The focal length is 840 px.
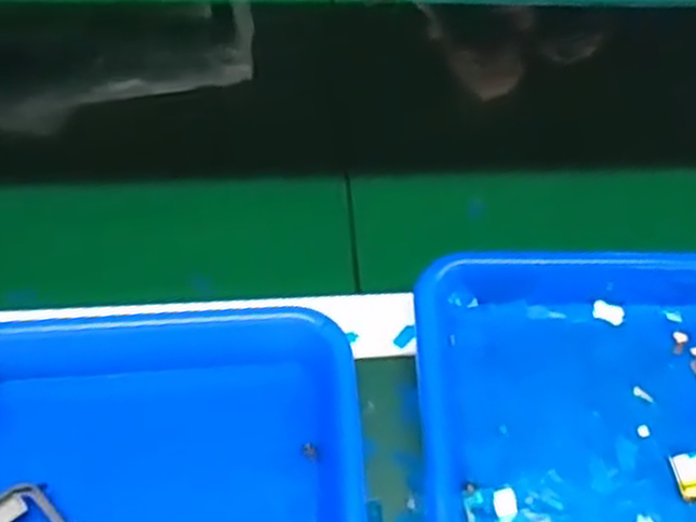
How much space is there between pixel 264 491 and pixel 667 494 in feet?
0.619

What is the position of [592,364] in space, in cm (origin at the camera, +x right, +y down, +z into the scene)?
(13.0, 5.5, 44.2)

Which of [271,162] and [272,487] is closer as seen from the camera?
[272,487]

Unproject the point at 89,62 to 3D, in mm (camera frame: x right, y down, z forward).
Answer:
(-247, -192, 828)

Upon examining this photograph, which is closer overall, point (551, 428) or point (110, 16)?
point (551, 428)

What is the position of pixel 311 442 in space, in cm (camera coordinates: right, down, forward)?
(-1.6, 8.5, 41.3)

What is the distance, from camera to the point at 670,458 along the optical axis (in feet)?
1.335

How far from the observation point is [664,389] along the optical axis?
17.06 inches

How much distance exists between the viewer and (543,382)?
435 mm

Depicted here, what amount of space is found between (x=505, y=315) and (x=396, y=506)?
12.0 cm

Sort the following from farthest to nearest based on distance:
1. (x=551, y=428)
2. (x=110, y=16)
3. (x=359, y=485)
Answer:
(x=110, y=16), (x=551, y=428), (x=359, y=485)

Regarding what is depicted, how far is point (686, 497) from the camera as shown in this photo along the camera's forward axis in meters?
0.395

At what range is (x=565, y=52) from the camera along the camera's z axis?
960 millimetres

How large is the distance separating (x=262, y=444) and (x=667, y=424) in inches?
7.89

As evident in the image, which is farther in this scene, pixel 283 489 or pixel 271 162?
pixel 271 162

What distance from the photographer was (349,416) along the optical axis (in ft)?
1.314

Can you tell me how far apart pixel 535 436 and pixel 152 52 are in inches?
22.55

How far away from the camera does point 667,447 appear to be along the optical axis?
411mm

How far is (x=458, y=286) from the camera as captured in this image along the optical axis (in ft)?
1.528

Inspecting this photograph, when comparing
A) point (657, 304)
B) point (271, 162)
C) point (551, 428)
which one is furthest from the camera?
point (271, 162)

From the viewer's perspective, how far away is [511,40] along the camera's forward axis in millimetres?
930

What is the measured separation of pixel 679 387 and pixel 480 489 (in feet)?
0.408

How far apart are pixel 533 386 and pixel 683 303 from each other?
107 mm
